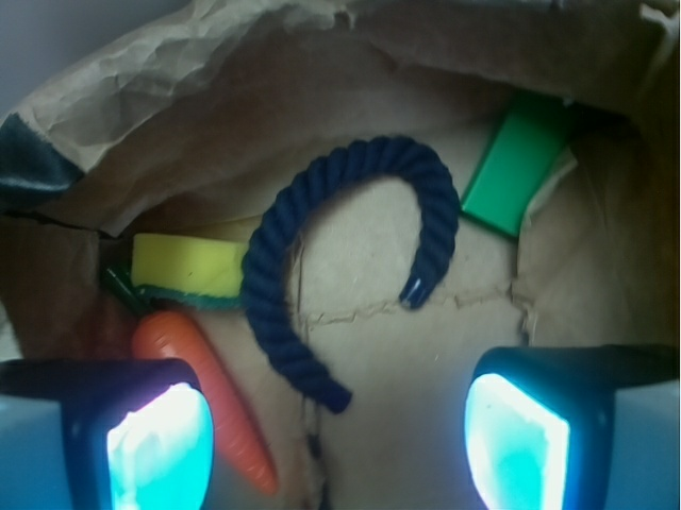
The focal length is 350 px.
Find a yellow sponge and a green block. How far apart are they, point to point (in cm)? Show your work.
Yellow sponge: at (186, 267), depth: about 14.6 cm
Green block: at (516, 166), depth: about 15.5 cm
Gap in the image plane: about 15.2 cm
Depth gap = 15.5 - 14.6 = 0.9 cm
Straight-line distance = sqrt(gap in the image plane^2 + depth gap^2) = sqrt(15.2^2 + 0.9^2) = 15.2 cm
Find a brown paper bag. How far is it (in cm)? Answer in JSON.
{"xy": [212, 65], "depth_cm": 9.1}
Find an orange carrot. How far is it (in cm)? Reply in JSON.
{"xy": [230, 417], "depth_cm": 15.3}
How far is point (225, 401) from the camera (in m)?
0.15
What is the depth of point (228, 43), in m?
0.09
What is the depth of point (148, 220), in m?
0.17
